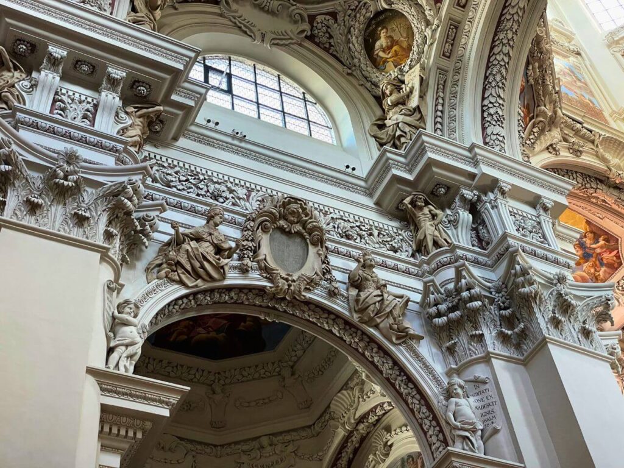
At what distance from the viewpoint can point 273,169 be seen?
8727 millimetres

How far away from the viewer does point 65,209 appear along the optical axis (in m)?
5.95

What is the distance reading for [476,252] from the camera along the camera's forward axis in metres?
8.63

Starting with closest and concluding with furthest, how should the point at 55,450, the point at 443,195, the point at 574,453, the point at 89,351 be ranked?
1. the point at 55,450
2. the point at 89,351
3. the point at 574,453
4. the point at 443,195

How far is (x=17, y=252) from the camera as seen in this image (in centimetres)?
541

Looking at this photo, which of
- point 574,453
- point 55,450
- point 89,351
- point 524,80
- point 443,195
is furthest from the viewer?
point 524,80

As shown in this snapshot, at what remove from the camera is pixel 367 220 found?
29.1 ft

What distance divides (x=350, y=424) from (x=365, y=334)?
327cm

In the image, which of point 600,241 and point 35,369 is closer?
point 35,369

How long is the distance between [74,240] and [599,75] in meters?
13.8

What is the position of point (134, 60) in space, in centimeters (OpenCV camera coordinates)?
(-185, -180, 740)

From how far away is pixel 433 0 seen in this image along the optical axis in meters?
10.3

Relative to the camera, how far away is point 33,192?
5871mm

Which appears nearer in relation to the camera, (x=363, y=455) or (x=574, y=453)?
(x=574, y=453)

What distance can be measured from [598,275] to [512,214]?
212 inches

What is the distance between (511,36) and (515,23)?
181 mm

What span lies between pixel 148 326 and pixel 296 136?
427cm

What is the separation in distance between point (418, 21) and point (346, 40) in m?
1.19

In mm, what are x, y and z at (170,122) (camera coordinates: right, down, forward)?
(-1584, -1244, 7961)

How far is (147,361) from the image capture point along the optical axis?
36.4ft

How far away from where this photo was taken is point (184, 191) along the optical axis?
7.70m

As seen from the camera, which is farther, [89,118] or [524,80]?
[524,80]

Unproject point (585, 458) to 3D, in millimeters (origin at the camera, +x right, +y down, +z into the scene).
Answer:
(2528, 2073, 6570)
